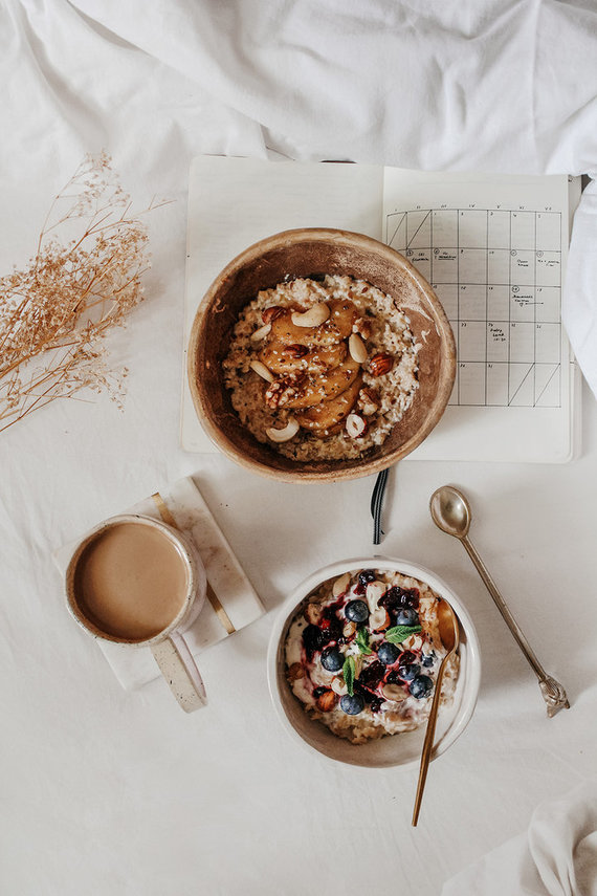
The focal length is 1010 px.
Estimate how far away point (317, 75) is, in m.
0.67
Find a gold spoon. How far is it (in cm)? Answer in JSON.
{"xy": [450, 649], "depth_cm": 67.3}
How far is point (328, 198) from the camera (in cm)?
71.8
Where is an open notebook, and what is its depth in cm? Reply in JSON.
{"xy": [455, 257], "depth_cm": 71.3}
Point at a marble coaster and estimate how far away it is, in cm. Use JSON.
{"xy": [220, 583], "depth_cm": 71.3}
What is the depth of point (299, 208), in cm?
71.9
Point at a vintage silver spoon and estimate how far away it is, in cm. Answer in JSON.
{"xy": [459, 527], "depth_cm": 71.0}
